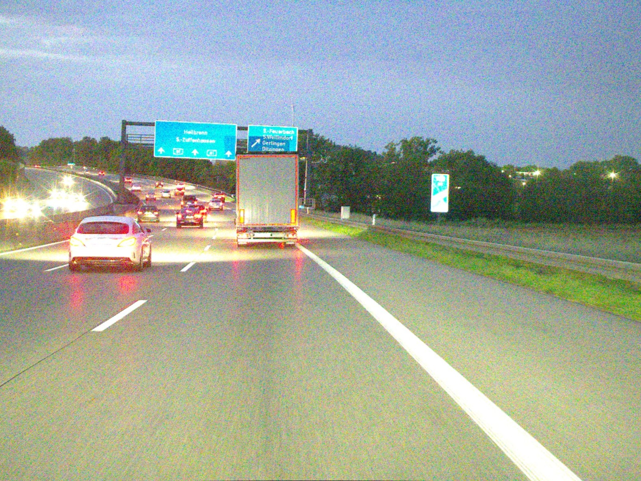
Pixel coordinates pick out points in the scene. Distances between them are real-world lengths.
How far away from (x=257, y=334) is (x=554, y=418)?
763 centimetres

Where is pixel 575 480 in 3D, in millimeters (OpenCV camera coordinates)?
(1476, 1377, 7966)

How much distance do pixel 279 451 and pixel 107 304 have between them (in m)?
14.1

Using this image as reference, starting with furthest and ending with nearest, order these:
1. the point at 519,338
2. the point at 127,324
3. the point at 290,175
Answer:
1. the point at 290,175
2. the point at 127,324
3. the point at 519,338

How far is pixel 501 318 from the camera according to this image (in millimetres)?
20424

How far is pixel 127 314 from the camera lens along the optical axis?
2035 centimetres

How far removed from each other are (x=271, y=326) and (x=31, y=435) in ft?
29.8

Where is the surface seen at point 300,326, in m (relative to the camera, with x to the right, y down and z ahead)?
(-0.27, 1.15, 18.44)

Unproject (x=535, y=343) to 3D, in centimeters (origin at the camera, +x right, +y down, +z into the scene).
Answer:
(257, 122, 1646)

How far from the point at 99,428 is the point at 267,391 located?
2423 millimetres

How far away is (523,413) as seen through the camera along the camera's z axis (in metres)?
10.6

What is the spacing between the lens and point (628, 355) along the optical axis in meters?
15.2

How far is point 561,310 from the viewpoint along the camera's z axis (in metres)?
22.3

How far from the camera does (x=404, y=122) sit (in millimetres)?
55131

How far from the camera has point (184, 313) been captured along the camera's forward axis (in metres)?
20.7

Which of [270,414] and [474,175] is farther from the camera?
[474,175]

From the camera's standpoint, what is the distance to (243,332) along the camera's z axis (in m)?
17.6

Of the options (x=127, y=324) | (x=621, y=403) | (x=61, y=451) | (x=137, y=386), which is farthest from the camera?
(x=127, y=324)

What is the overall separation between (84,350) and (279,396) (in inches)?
173

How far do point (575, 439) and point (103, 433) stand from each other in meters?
3.25

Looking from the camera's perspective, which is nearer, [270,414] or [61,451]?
[61,451]

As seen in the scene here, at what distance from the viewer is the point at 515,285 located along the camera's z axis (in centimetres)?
2912
